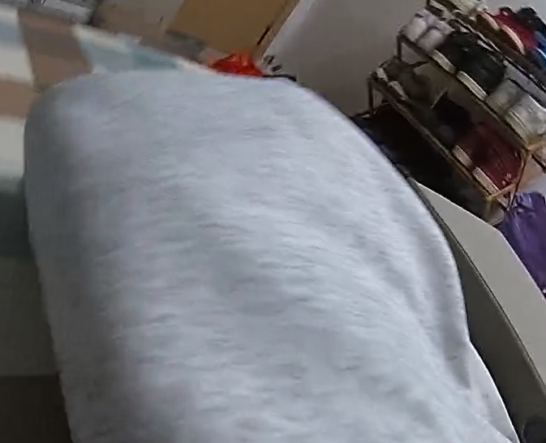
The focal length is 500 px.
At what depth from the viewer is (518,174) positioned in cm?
144.3

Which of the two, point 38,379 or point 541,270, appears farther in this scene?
point 541,270

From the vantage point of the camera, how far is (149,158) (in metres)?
0.18

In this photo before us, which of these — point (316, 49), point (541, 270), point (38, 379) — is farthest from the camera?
point (316, 49)

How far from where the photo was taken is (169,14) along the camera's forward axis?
1.69 metres

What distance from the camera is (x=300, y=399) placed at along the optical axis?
0.13 meters

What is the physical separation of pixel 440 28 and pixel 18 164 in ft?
5.52

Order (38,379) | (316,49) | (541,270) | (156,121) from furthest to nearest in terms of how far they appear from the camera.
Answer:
(316,49) → (541,270) → (156,121) → (38,379)

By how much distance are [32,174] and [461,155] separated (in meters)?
1.55

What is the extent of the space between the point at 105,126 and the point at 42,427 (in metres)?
0.12

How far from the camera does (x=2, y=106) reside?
266mm

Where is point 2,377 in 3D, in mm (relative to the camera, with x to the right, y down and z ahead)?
(-90, 51, 145)

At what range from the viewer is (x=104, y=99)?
0.20m

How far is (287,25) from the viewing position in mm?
2420

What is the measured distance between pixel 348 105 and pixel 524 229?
105.6cm

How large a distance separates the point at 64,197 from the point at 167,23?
172.3cm

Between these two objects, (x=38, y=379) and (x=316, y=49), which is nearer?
(x=38, y=379)

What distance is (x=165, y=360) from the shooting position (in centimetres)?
12.4

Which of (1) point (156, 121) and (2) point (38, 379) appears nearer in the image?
(2) point (38, 379)

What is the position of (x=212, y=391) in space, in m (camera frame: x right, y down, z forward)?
(-0.015, 0.043, 0.121)

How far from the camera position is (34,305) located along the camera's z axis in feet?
0.58

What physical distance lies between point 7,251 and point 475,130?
5.221 feet

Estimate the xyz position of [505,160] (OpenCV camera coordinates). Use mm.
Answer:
(739, -223, 1468)
